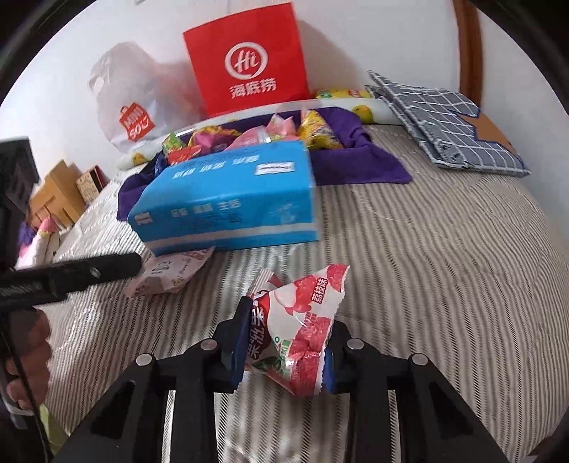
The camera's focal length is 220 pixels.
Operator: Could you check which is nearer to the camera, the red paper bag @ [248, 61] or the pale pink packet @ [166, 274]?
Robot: The pale pink packet.
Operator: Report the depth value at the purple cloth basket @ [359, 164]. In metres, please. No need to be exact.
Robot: ~0.21 m.
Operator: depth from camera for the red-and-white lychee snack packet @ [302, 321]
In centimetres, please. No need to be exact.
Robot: ~9 cm.
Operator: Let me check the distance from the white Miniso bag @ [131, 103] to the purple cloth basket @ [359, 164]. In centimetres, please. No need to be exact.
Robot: ~49 cm.
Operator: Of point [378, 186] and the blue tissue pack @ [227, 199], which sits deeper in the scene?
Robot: Point [378, 186].
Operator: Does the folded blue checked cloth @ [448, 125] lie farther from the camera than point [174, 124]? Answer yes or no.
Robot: No.
